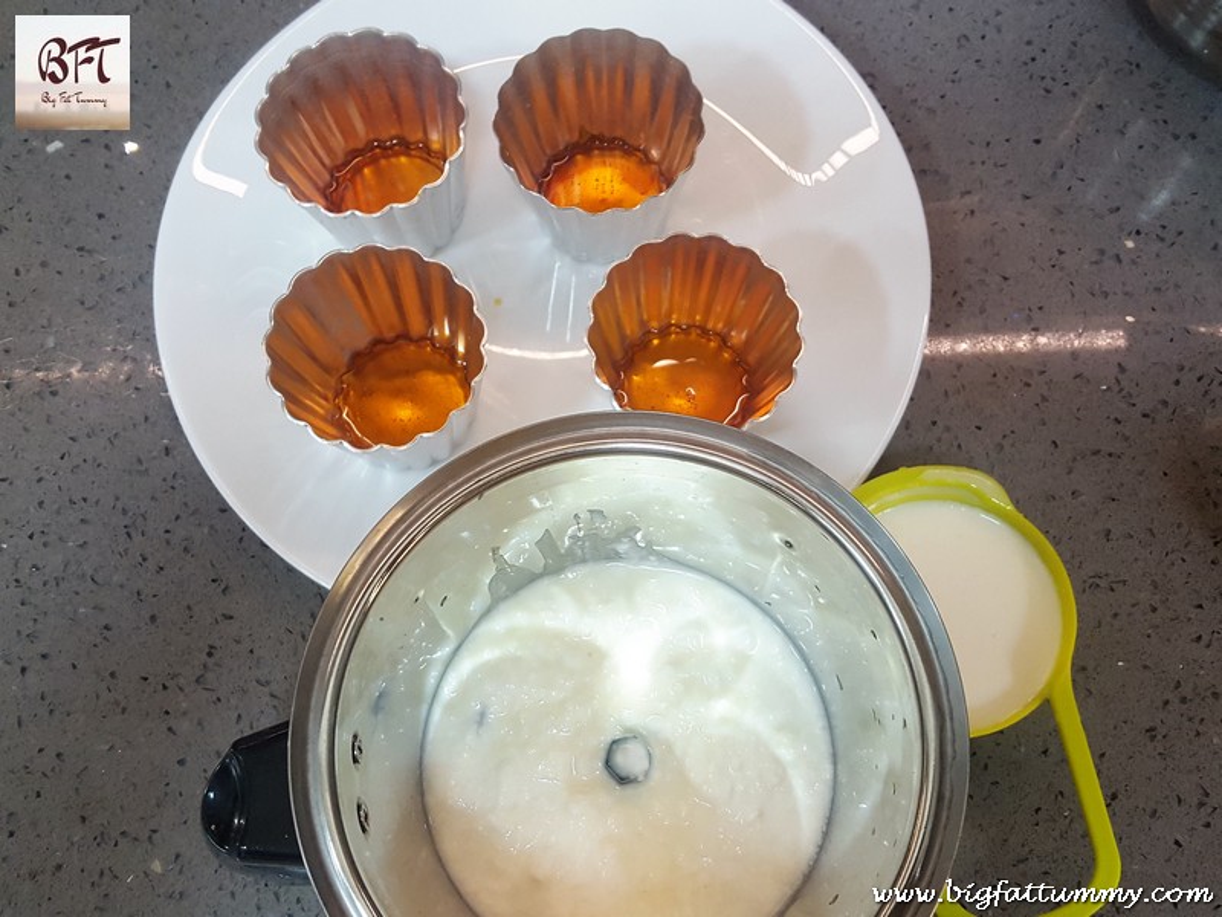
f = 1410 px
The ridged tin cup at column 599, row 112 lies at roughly 521 mm from the camera.
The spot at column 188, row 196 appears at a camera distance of 510 mm.
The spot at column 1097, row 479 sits 526 mm from the camera.
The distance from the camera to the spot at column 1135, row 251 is 549 mm.
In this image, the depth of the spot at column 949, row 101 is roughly 560 mm.
